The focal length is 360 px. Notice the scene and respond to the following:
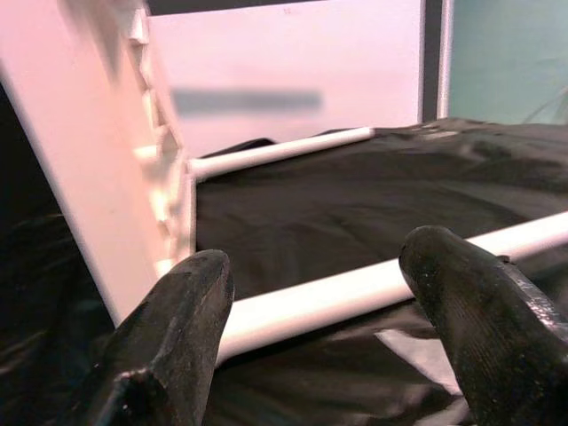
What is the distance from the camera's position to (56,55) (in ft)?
0.436

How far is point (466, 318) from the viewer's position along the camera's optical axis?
0.074 metres

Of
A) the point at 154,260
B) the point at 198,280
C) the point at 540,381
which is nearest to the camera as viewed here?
the point at 540,381

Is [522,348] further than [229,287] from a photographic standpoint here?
No

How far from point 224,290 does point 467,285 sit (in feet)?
0.183

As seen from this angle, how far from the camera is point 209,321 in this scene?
3.05 inches

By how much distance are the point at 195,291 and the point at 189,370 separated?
0.050ft

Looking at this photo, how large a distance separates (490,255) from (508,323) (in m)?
0.019

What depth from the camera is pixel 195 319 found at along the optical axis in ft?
0.228

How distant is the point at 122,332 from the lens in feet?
0.205

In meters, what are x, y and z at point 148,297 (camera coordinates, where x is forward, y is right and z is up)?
(0.071, -0.028, -0.017)

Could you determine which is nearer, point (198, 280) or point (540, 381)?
point (540, 381)

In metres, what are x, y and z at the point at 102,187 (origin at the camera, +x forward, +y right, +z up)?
(0.158, -0.084, 0.011)

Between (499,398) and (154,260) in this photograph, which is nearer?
(499,398)

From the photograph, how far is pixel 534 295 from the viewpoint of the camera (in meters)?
0.065

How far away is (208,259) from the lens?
0.289 feet

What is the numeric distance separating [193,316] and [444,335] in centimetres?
5.6

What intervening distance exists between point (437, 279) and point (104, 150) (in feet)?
0.464

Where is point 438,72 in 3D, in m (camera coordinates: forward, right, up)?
(0.878, 0.366, 0.343)

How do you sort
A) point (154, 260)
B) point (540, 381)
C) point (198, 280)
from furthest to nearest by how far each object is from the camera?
1. point (154, 260)
2. point (198, 280)
3. point (540, 381)

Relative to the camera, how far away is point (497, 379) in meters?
0.065

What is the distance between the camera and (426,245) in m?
0.093
